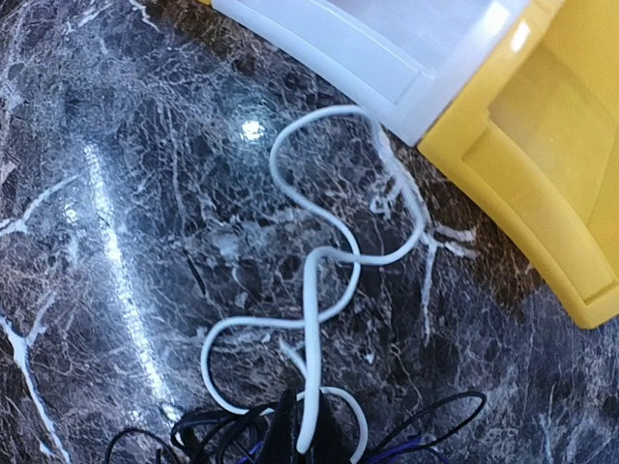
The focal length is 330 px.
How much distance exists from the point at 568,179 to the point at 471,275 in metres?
0.093

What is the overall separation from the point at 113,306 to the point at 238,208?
0.074 meters

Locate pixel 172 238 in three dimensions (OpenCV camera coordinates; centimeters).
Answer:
(-5.6, 0.2, 13.9)

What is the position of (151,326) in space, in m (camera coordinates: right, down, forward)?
(-0.065, 0.041, 0.132)

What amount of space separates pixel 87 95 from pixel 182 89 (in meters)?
0.061

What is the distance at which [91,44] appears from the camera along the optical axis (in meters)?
0.158

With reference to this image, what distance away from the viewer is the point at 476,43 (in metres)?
0.089

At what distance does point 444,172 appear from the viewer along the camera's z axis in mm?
119

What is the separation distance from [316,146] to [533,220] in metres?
0.099

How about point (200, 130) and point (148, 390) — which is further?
point (200, 130)

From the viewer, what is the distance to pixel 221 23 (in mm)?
162

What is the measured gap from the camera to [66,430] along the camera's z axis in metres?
0.119

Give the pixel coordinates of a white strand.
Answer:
[309,367]

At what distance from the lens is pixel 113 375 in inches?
4.97

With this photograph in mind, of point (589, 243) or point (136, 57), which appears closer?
point (589, 243)

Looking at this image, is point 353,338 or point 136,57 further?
point 136,57

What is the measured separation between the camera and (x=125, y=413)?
12.3cm

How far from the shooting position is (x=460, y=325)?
5.36 inches
